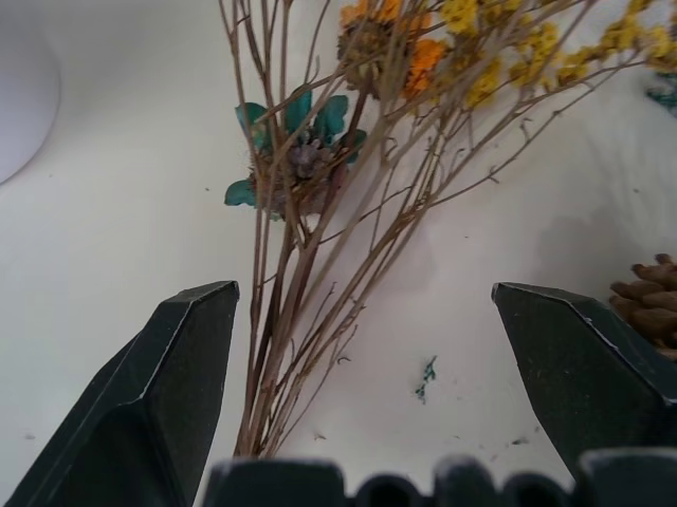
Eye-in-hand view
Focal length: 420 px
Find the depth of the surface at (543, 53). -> 156 millimeters.
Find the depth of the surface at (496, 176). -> 163 millimeters.
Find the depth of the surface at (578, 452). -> 74 millimeters.
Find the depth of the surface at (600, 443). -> 69 millimeters.
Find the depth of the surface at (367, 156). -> 144 millimeters.
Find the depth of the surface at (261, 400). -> 128 millimeters.
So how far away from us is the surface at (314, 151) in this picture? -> 131 millimeters.
